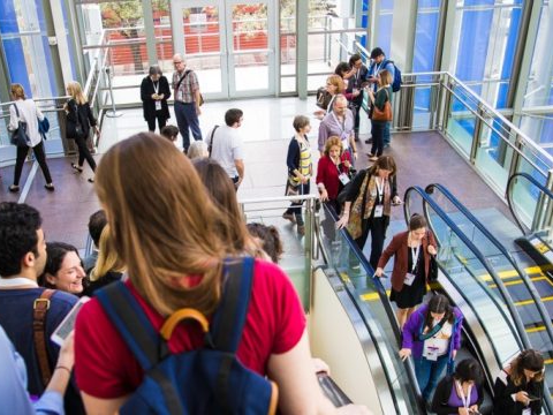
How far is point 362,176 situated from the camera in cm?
588

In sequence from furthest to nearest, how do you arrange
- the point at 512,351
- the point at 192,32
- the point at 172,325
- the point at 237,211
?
the point at 192,32 > the point at 512,351 > the point at 237,211 > the point at 172,325

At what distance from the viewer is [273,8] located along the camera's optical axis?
483 inches

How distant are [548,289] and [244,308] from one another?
696 cm

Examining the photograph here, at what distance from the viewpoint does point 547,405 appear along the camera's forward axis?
5.83m

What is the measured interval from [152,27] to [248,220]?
680 cm

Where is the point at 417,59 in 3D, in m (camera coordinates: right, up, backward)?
(2.53, 2.67, -10.45)

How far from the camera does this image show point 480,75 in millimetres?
12739

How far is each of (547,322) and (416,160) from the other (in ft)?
12.3

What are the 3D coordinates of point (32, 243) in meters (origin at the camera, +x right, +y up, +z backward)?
(-1.04, -0.15, -2.38)

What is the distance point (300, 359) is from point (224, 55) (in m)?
11.7

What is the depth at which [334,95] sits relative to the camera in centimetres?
743

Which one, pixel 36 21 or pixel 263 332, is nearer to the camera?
pixel 263 332

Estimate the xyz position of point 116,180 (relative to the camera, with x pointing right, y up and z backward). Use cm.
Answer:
(-34, 6, -121)

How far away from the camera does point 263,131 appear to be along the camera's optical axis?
10744 mm

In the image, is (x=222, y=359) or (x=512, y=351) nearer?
(x=222, y=359)

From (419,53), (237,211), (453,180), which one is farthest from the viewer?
(419,53)

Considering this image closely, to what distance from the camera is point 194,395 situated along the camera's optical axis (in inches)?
48.7

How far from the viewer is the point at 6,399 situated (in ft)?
5.39

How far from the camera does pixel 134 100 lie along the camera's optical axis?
41.6 ft

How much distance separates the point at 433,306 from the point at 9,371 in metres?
4.35

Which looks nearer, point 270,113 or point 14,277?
point 14,277

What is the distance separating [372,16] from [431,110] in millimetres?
3287
